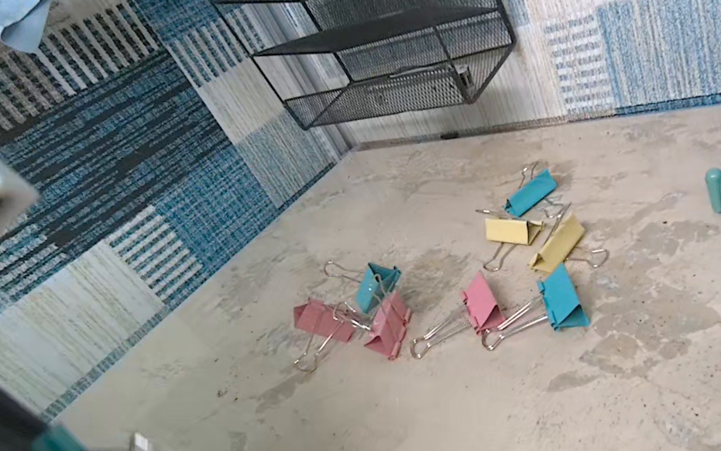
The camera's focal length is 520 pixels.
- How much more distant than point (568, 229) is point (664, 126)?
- 66 mm
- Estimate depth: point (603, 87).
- 580 mm
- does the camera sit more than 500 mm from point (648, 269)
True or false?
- False
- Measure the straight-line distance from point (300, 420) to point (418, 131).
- 506 mm
